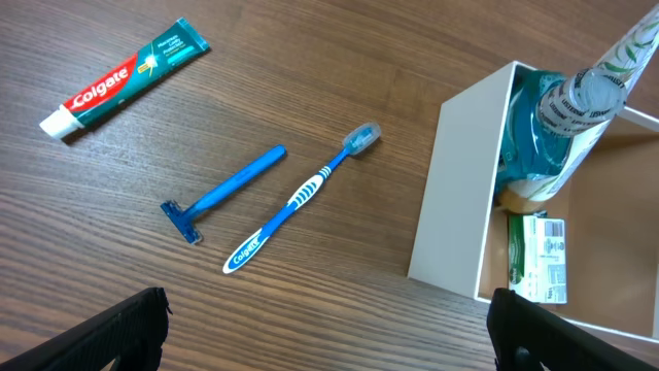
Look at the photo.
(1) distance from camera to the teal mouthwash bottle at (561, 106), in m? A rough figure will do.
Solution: about 0.20 metres
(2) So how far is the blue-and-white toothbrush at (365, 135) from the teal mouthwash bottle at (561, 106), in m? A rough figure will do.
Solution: about 0.15 metres
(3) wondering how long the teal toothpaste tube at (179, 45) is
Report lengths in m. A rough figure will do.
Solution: about 0.14 metres
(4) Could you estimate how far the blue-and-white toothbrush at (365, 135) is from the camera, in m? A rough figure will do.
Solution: about 0.31 metres
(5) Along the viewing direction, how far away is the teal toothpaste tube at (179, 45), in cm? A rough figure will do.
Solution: about 29 centimetres
